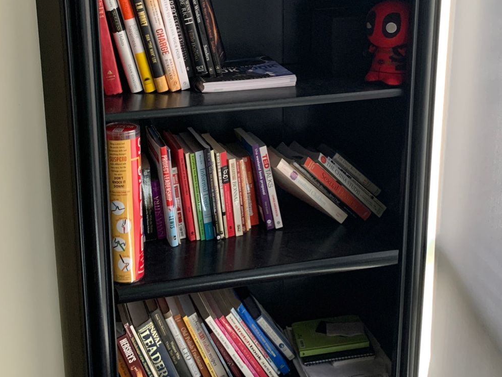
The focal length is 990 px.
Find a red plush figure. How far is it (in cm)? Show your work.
Location: (388, 41)
Endpoints: (387, 83), (389, 0)
Apparent size = √((389 - 387)² + (83 - 0)²) = 83 px
Real size ≈ 17.8 cm
Distance from the camera = focal length × real size / apparent size = 990 × 17.8 / 83 = 212.3 cm
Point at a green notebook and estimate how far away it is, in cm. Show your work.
Location: (330, 343)
Endpoints: (294, 339), (369, 340)
Apparent size = √((369 - 294)² + (340 - 339)²) = 75 px
Real size ≈ 18.1 cm
Distance from the camera = focal length × real size / apparent size = 990 × 18.1 / 75 = 238.9 cm
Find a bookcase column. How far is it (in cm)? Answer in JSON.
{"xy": [91, 156], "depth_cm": 196.3}
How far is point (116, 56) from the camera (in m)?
2.093
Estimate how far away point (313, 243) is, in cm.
224.1
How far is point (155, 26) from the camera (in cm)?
209.1
